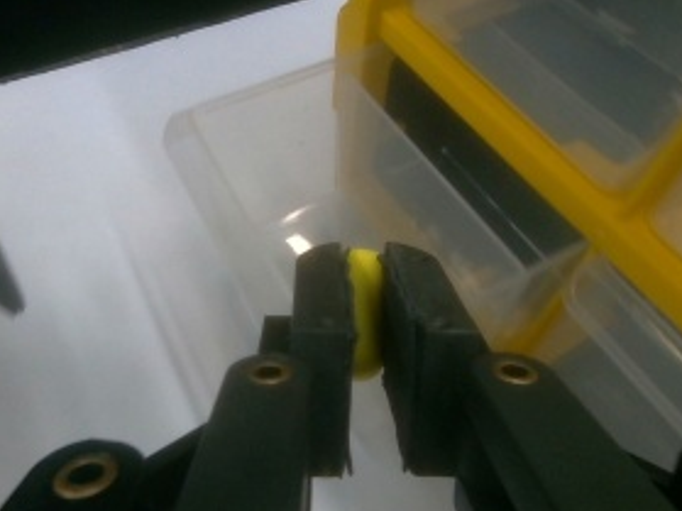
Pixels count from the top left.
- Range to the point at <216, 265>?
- approximately 27.9 cm
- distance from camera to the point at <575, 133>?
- approximately 16.7 cm
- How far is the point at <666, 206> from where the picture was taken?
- approximately 15.0 cm
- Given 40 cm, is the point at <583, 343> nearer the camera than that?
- yes
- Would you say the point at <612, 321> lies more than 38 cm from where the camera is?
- no
